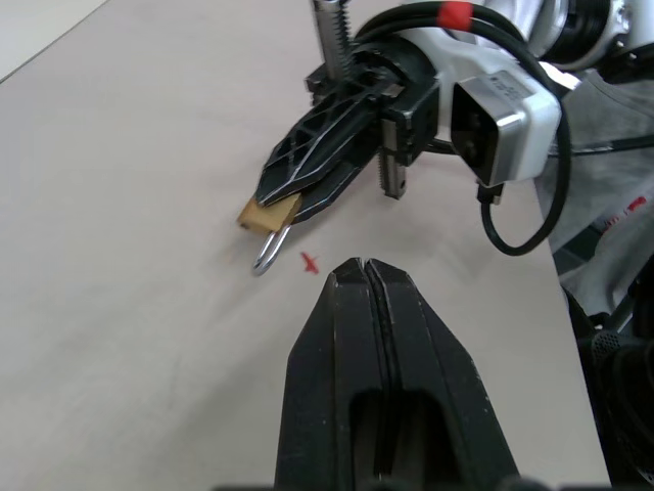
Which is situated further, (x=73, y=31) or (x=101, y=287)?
(x=73, y=31)

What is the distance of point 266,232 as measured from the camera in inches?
6.82

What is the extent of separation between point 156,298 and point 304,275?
0.245 feet

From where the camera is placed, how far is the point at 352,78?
0.19 m

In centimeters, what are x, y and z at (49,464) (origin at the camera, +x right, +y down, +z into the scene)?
(-9.9, 7.8, 14.3)

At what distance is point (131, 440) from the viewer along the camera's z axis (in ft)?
0.50

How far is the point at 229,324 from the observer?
7.59 inches

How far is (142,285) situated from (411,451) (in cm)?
16.4

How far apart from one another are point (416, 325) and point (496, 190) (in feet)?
0.51

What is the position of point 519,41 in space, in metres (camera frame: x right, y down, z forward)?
(0.079, -0.085, 0.165)

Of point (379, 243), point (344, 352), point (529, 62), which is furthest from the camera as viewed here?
point (379, 243)

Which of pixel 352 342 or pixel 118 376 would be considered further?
pixel 118 376

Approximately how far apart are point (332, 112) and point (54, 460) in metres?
0.17

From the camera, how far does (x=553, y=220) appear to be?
186mm

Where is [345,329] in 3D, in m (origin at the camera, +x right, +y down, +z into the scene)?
(0.003, 0.014, 0.068)

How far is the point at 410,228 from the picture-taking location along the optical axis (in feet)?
0.88

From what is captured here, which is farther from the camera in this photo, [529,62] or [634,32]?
[634,32]

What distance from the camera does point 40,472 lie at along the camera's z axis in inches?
5.55

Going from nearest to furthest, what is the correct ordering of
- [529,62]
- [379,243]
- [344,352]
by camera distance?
[344,352]
[529,62]
[379,243]

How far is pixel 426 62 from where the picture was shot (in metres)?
0.19

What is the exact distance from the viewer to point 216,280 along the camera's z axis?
0.20m

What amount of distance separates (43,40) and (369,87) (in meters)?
0.26

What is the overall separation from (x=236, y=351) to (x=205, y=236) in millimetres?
66
